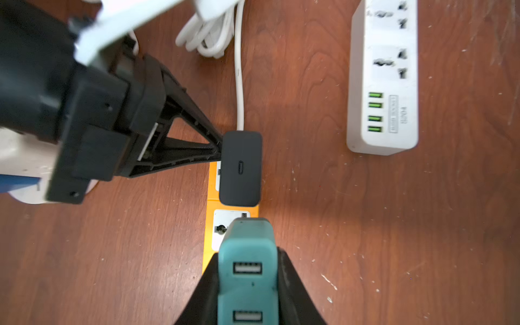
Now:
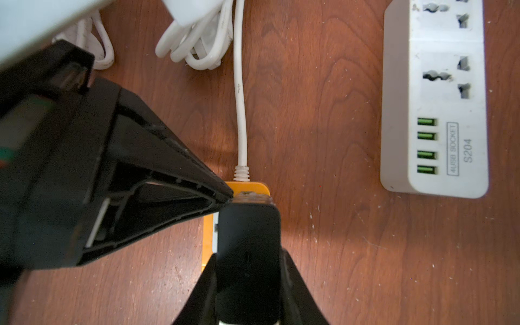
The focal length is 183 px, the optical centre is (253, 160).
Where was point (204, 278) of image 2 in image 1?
on the gripper
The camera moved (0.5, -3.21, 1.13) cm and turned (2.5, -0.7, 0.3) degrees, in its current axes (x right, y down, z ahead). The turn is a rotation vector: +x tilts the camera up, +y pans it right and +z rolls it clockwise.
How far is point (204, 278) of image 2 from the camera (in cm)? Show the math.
Match in image 1: it moves with the camera, so can't triangulate
Estimated depth ~ 7.8 cm
